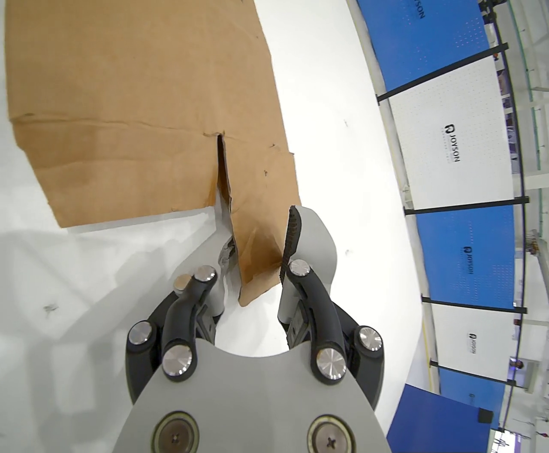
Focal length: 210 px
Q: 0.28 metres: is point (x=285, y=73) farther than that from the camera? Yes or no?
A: No
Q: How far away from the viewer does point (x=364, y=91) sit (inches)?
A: 12.3 inches
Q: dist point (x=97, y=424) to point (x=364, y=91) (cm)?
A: 43.9 centimetres
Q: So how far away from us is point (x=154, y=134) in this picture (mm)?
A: 106 millimetres
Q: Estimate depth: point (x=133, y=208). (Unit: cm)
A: 10.0 centimetres
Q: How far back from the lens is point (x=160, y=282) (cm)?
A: 10.7 centimetres
